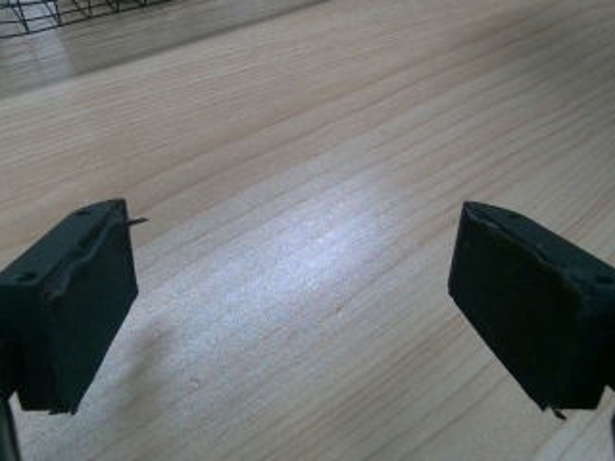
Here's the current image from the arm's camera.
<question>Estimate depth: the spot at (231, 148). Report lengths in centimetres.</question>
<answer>16.1</answer>
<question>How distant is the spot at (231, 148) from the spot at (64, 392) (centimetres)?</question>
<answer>11.2</answer>
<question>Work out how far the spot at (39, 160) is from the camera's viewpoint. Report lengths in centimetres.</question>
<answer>14.0</answer>
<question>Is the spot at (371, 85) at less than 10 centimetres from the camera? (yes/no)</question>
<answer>no</answer>
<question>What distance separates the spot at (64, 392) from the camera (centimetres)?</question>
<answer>6.6</answer>
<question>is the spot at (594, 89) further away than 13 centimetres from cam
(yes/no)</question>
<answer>yes</answer>
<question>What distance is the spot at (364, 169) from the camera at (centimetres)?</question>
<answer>16.9</answer>
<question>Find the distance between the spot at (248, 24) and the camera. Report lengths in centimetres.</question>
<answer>20.1</answer>
